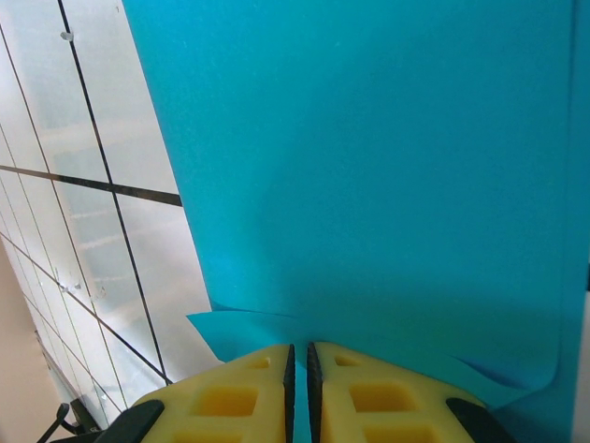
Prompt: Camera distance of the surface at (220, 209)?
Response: 10.0 cm.

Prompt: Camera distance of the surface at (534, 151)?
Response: 4.8 cm.

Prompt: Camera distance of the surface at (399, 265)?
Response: 6.7 cm.

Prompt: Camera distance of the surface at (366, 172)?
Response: 6.7 cm.

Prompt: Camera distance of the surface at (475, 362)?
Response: 6.3 cm.

